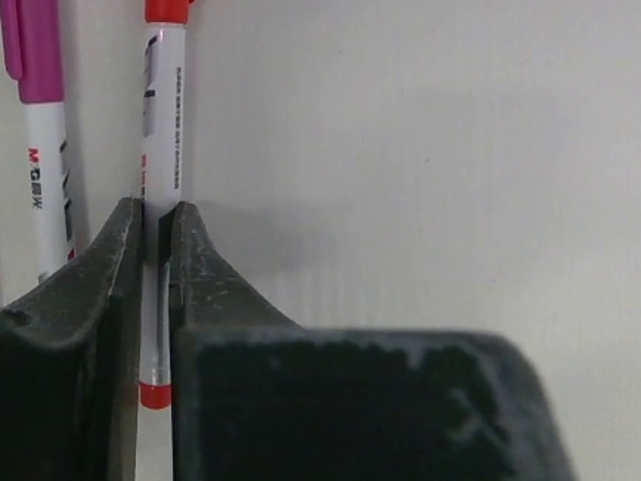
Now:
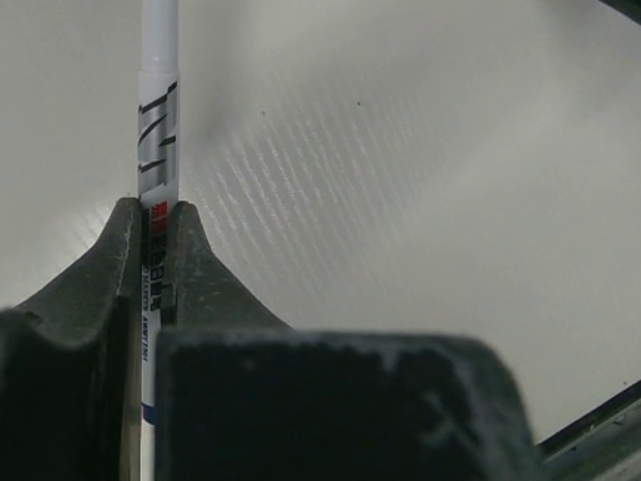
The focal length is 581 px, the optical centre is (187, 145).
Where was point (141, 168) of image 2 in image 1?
moved
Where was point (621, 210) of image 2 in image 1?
out of view
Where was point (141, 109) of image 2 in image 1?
moved
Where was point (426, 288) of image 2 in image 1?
out of view
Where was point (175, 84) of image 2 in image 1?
moved
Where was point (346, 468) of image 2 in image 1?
on the gripper
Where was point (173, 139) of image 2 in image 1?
moved
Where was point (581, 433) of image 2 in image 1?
out of view
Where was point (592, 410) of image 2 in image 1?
out of view
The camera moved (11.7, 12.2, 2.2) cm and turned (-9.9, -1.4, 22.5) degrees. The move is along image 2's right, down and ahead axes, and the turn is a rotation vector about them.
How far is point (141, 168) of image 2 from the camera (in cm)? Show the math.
Same point in image 1: it moved, so can't triangulate
Estimated depth: about 13.8 cm
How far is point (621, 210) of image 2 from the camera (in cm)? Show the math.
Same point in image 1: out of view, so can't triangulate
Estimated depth: about 23.0 cm
